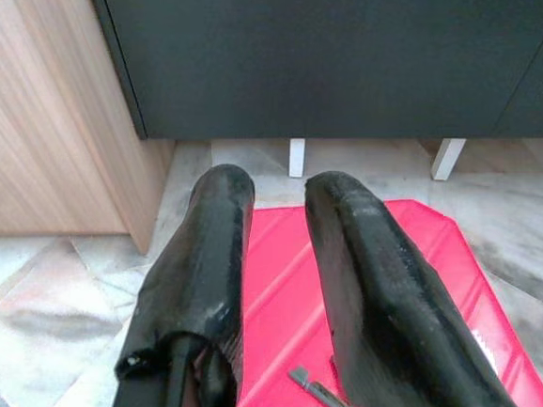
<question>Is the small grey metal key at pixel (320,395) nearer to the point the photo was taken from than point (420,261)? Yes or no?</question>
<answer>no</answer>
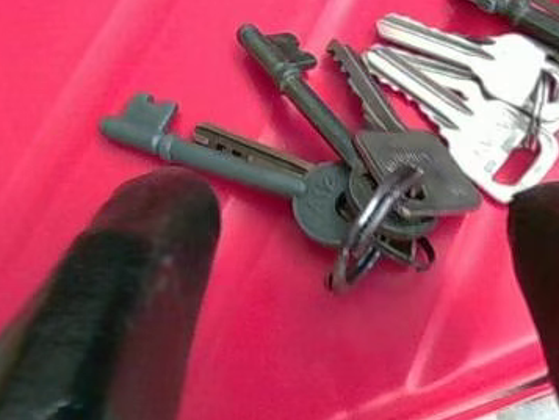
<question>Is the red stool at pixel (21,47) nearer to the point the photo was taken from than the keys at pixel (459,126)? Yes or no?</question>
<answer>no</answer>
